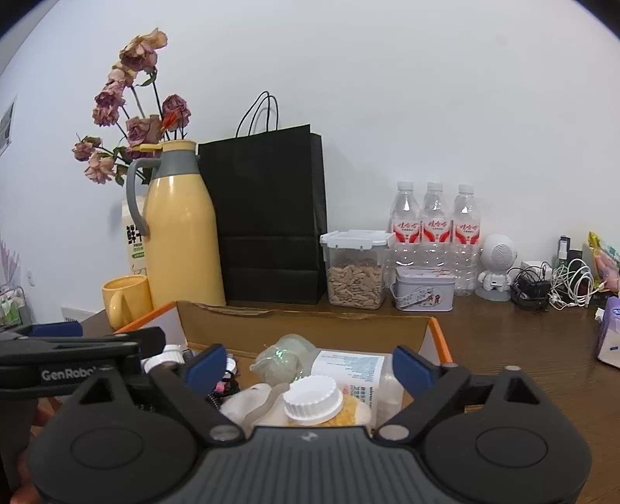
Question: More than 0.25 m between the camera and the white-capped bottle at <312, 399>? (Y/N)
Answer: N

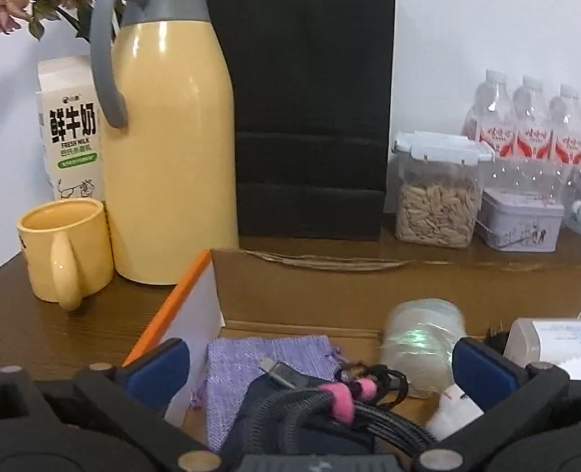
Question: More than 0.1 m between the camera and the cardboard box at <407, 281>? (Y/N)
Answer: Y

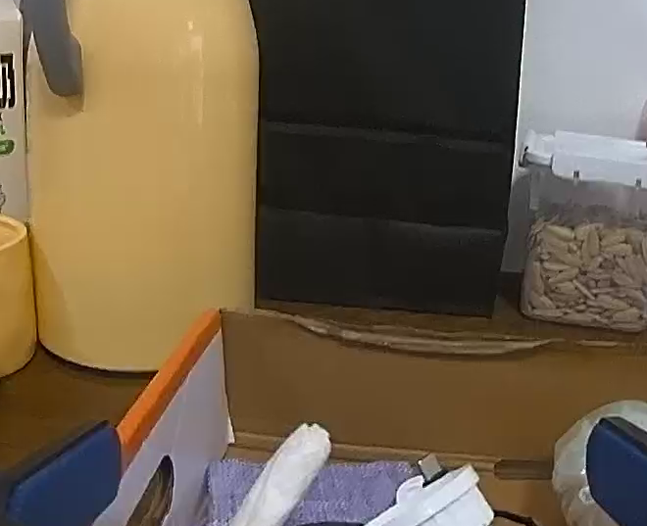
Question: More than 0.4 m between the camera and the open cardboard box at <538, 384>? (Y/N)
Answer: N

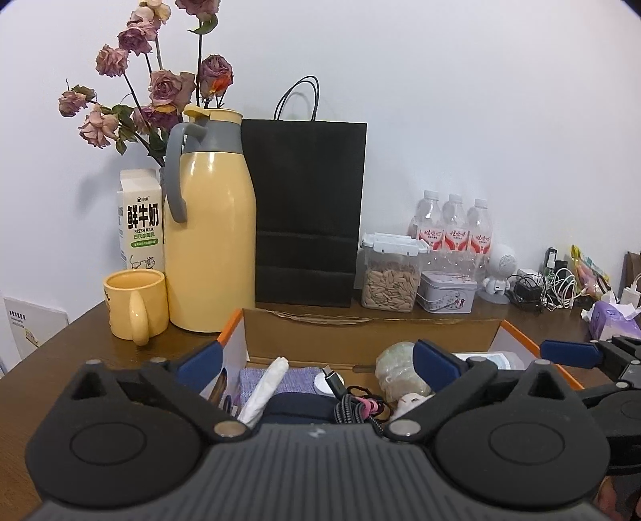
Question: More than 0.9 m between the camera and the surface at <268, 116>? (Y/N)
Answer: N

